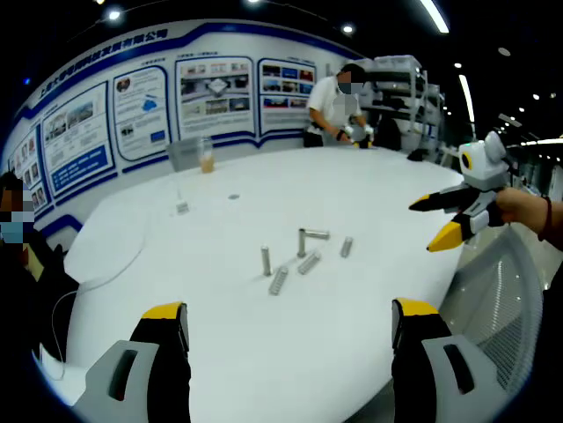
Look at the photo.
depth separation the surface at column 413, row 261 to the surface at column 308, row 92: 199.0 cm.
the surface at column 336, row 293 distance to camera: 26.5 cm.
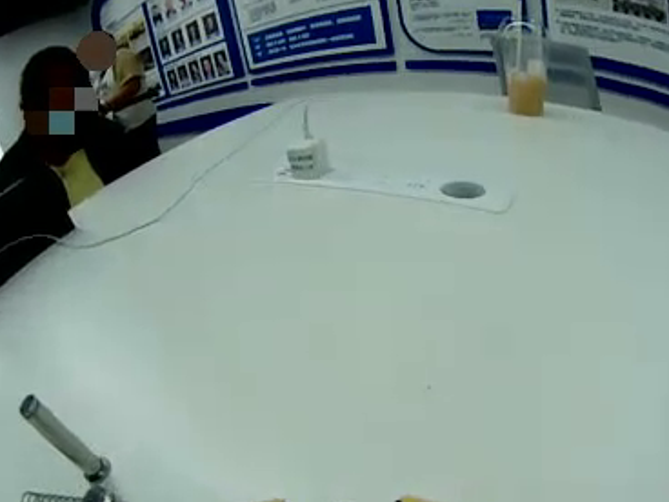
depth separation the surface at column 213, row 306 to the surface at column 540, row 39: 26.2 cm.
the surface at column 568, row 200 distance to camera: 30.0 cm.
